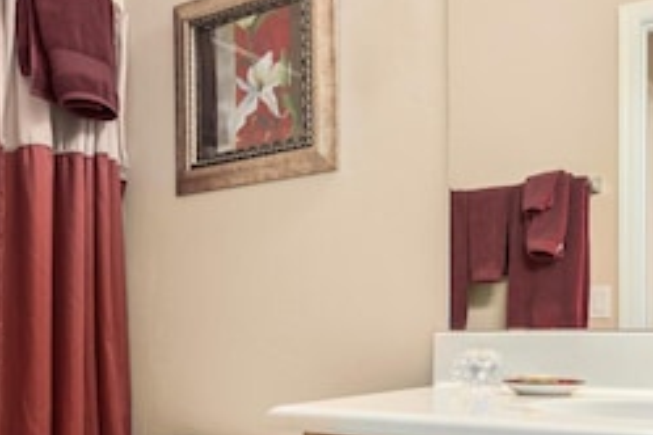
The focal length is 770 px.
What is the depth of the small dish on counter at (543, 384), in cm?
125.2
